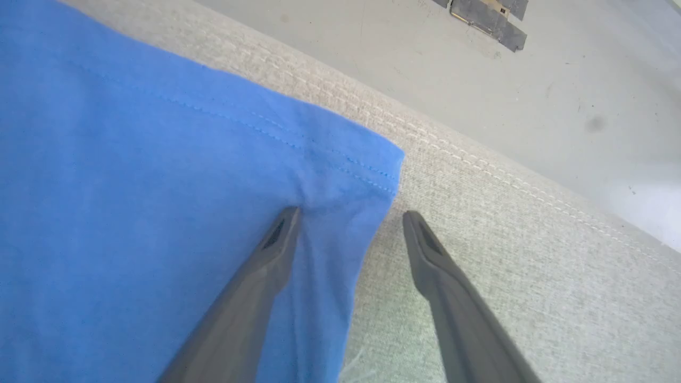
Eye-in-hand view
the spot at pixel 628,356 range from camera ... 5.3 inches
